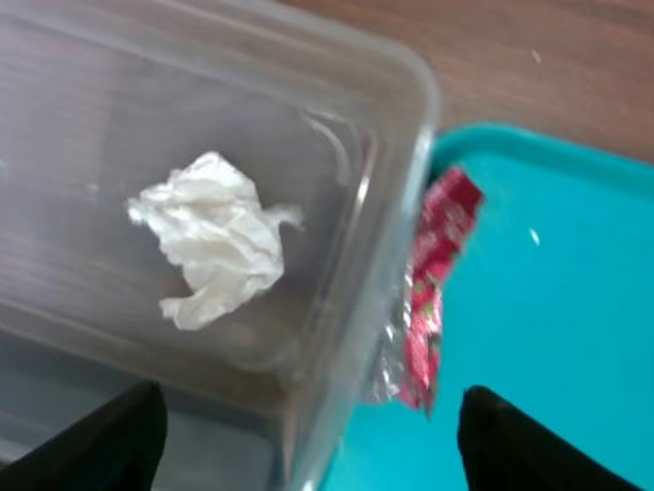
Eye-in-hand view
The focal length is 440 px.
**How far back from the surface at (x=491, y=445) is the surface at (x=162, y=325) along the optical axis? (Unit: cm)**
18.2

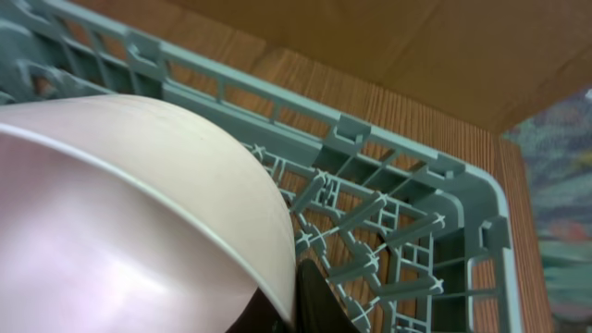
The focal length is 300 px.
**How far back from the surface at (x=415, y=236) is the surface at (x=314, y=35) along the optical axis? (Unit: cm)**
13.0

